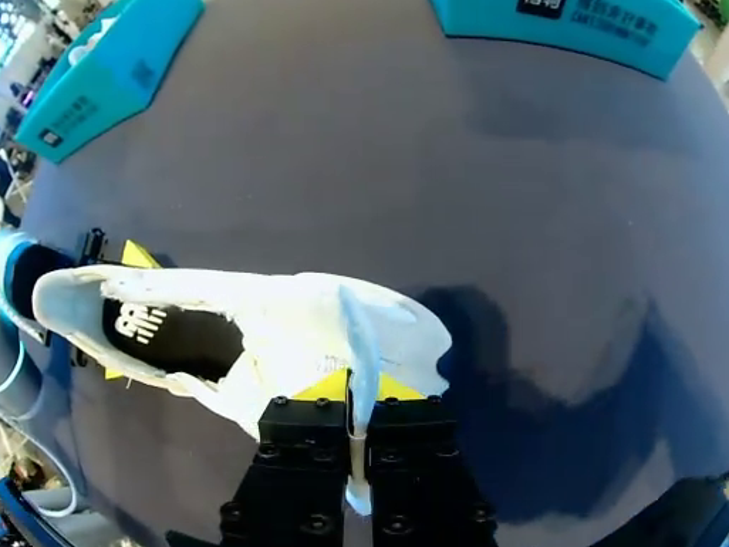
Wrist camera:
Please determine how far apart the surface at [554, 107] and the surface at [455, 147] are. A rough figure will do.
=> That's roughly 5 in.
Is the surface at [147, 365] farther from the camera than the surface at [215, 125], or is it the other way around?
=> The surface at [215, 125].
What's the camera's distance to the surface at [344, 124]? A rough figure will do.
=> Looks like 9 in.
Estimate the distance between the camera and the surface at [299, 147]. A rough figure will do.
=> Depth: 9 in.
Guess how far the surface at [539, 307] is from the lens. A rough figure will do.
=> I'd say 7 in.
